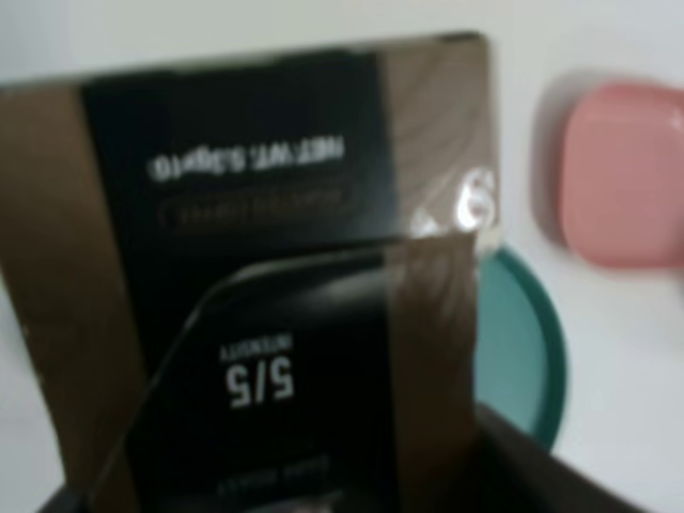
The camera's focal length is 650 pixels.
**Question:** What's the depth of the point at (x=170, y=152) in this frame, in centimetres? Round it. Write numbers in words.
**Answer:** Seven centimetres.

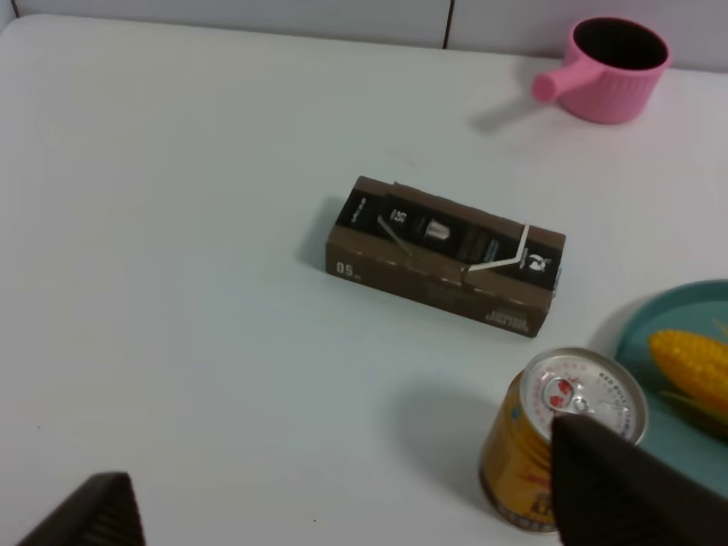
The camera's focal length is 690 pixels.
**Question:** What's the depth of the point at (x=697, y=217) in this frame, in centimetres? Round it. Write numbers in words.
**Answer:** Fifty-three centimetres.

